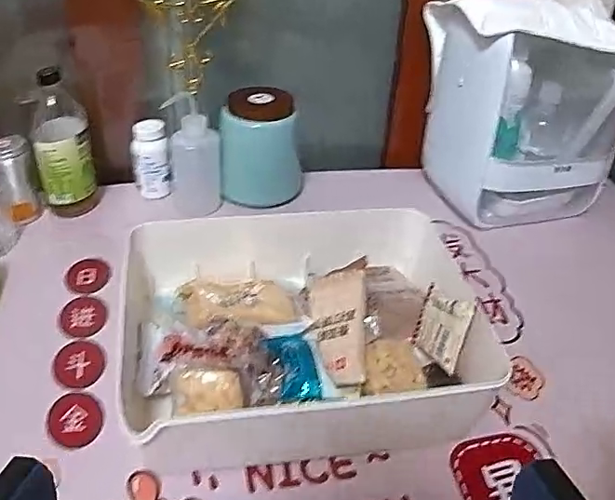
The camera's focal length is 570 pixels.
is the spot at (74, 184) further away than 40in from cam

No.

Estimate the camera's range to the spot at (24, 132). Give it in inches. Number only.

28.6

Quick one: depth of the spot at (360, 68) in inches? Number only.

31.2

